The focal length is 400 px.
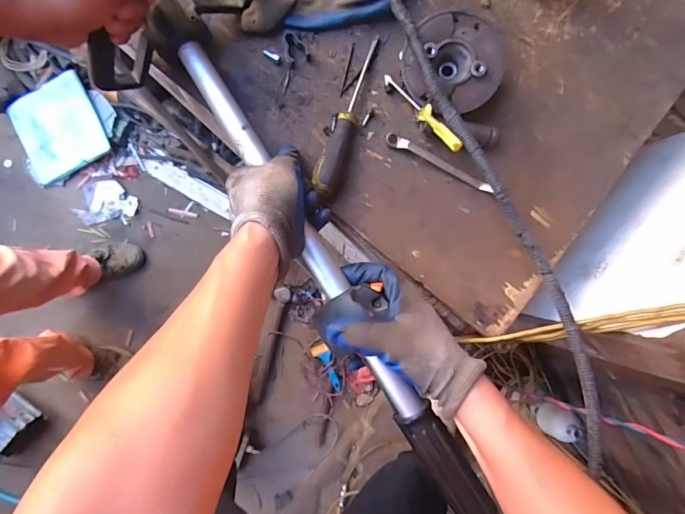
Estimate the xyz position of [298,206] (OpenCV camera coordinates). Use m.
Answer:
(-0.041, -0.046, 0.357)

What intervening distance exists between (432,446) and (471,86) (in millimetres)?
355

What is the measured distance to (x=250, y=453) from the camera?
117.9cm

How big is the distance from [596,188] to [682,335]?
181 millimetres

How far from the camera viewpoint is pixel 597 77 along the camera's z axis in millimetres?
471

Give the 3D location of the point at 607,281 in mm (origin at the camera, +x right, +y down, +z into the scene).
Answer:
(295, 27, 459)

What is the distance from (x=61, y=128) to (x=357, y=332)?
1.29 meters

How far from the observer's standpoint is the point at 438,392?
0.34 metres

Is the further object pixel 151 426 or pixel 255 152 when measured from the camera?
pixel 255 152

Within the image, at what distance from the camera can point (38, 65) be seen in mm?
1176

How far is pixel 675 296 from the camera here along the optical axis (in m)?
0.37

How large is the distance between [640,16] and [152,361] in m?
0.63

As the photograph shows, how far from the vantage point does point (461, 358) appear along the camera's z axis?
34.3 cm

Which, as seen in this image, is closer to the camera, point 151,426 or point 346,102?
point 151,426

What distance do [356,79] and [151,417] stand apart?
38.4cm

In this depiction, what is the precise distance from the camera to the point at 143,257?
1197mm

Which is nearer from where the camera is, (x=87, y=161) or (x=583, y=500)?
(x=583, y=500)

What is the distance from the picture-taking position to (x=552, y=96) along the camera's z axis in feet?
1.51

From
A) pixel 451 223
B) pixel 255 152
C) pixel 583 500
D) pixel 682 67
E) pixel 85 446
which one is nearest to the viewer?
pixel 85 446

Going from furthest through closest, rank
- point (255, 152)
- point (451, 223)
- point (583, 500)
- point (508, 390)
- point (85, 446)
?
point (508, 390) > point (451, 223) > point (255, 152) > point (583, 500) > point (85, 446)

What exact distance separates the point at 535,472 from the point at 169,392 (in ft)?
0.89

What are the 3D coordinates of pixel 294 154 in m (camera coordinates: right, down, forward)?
(-0.049, -0.103, 0.396)

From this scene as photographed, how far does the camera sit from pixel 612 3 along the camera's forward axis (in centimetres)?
48.2
